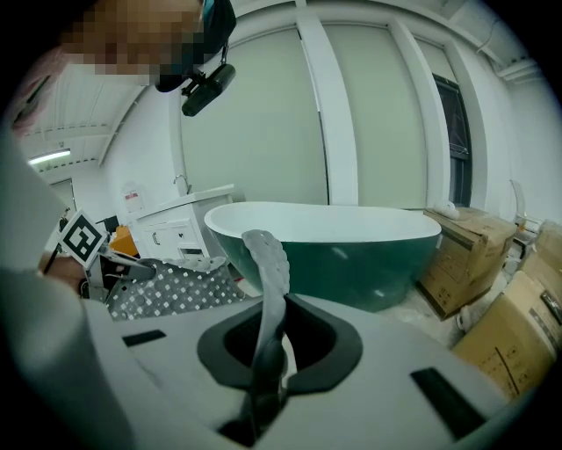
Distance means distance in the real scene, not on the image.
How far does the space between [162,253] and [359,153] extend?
6.437 feet

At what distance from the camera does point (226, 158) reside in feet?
3.947

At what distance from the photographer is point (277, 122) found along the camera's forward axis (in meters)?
1.016

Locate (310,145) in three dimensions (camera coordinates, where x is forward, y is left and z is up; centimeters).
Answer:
(104.7, -23.8, 72.5)

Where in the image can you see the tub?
(351, 250)

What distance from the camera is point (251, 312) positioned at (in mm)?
74

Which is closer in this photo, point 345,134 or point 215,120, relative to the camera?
point 345,134

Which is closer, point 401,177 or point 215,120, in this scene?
point 401,177

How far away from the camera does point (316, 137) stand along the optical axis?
3.324ft

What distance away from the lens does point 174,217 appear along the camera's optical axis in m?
0.767

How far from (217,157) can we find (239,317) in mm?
1539

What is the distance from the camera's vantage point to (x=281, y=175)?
46.48 inches

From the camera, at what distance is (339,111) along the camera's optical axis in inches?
30.71

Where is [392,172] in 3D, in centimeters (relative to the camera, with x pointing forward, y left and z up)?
(92.7, -96.8, 48.8)

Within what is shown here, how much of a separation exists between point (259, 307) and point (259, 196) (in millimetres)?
1276

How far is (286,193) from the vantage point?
123.1cm

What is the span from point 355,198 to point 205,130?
1636 millimetres
